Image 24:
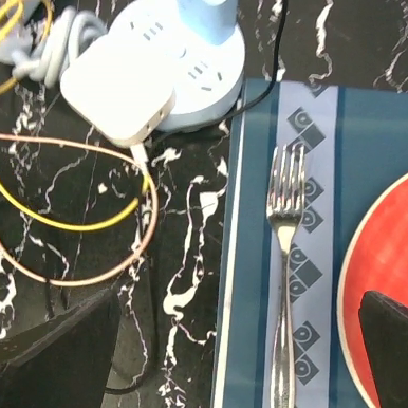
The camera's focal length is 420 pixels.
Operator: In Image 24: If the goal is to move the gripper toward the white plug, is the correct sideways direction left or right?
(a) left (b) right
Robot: a
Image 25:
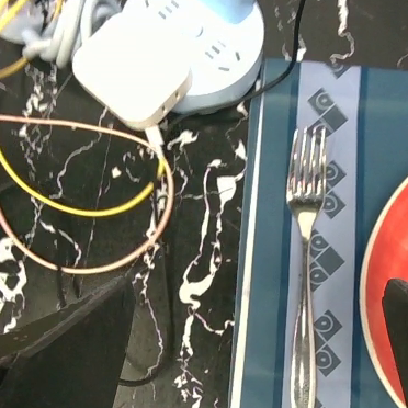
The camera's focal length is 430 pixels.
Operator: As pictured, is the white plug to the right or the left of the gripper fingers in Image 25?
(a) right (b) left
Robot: b
